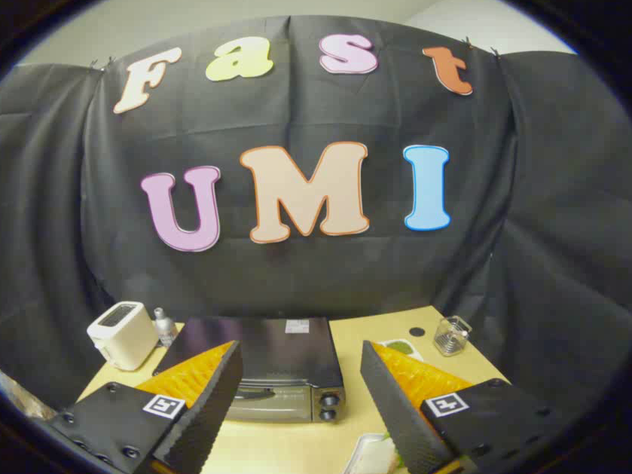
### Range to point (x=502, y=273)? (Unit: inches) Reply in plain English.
32.1in.

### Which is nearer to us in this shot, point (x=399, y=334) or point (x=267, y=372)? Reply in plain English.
It looks like point (x=267, y=372) is nearer.

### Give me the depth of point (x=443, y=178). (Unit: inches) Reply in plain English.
Maybe 28.3in.

